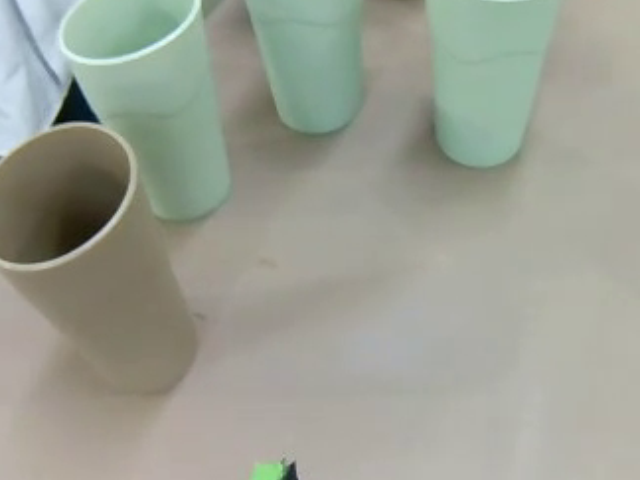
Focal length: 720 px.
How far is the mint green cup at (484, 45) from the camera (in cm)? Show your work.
Actual size ≈ 7.2 cm
Opposite edges: (433, 45), (548, 45)
Size in the image = 548 - 433 = 115 px
Distance = focal length * actual size / size in the image = 720 * 7.2 / 115 = 45.1 cm
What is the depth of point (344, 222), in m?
0.497
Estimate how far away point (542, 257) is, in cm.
48.4
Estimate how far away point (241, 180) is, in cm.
51.9
